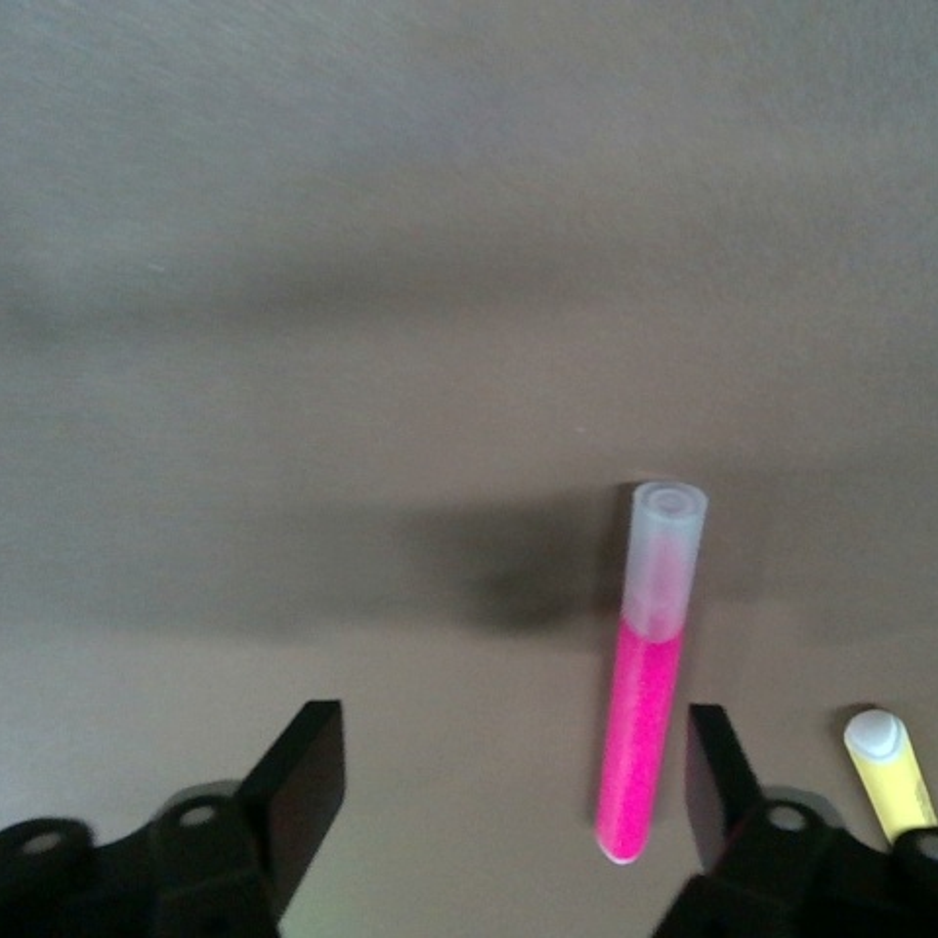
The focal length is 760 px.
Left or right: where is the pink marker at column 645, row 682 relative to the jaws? right
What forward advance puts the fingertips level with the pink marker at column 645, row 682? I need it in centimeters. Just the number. 2.5
